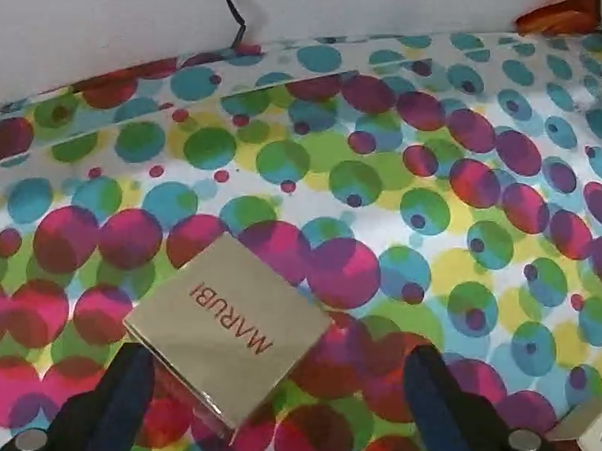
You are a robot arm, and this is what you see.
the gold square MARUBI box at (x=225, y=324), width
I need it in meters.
0.046 m
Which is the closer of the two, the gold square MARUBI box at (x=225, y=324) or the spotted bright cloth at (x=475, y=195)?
the gold square MARUBI box
